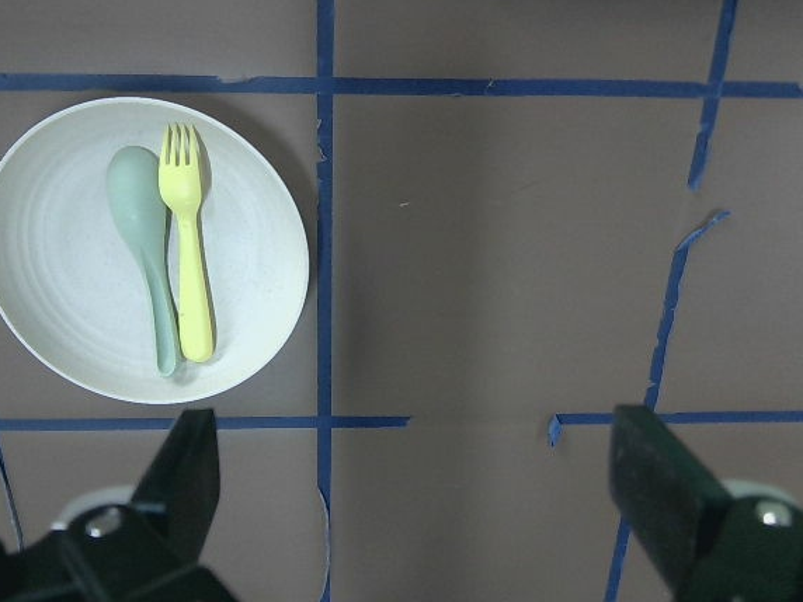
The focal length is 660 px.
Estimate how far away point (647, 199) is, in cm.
42.8
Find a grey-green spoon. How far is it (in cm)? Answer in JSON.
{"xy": [134, 195], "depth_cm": 40.2}
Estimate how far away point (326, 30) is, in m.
0.385
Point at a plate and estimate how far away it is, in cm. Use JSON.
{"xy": [62, 275], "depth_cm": 42.7}
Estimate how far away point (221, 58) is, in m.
0.389
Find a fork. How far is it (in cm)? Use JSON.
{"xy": [180, 184], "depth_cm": 39.6}
